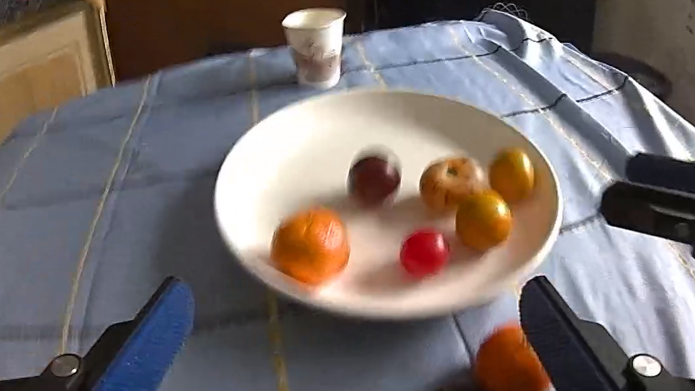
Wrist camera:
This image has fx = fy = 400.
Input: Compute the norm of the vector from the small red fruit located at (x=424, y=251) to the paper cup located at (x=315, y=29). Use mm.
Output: Looks like 298 mm.
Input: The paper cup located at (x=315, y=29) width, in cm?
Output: Around 6.2 cm across.
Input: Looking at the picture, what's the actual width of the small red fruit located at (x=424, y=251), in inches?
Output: 1.2 in, roughly.
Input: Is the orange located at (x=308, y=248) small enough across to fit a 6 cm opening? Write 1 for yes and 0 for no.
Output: 1
